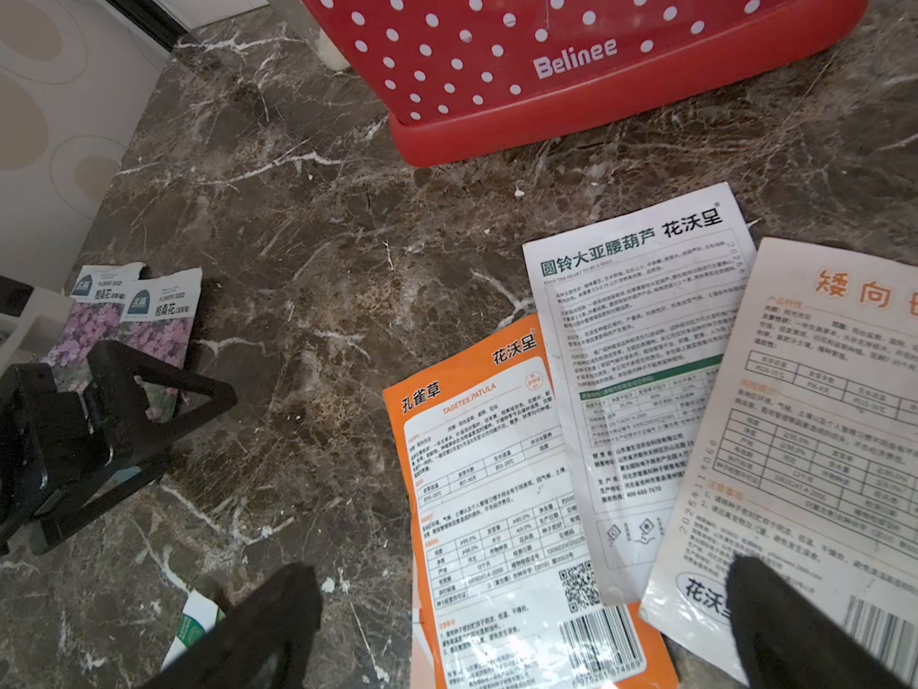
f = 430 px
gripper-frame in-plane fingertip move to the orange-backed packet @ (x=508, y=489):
0.7 centimeters to the left; 7.1 centimeters down
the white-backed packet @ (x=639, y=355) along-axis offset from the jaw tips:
12.6 centimeters
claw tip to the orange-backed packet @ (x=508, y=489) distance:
12.1 centimeters
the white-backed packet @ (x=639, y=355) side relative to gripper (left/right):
right
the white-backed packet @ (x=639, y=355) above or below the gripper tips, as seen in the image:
above
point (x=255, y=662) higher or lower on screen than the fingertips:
lower
